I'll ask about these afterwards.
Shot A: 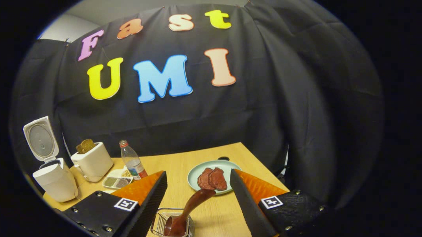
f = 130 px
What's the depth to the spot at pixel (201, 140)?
The spot at pixel (201, 140) sits about 76.9 centimetres away.
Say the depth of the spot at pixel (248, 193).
About 9.0 centimetres from the camera.
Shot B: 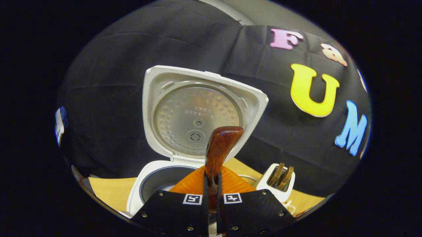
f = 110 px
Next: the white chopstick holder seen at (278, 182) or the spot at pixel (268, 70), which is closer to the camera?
the white chopstick holder seen at (278, 182)
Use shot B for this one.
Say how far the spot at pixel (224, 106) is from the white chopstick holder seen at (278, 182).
approx 29.6 centimetres
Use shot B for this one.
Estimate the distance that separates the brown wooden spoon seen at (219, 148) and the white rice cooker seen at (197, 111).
Somewhere around 12.8 centimetres.
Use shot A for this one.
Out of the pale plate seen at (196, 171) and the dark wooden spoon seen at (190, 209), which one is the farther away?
The pale plate sits farther back.
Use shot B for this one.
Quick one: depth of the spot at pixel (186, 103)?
That's 19.5 centimetres.
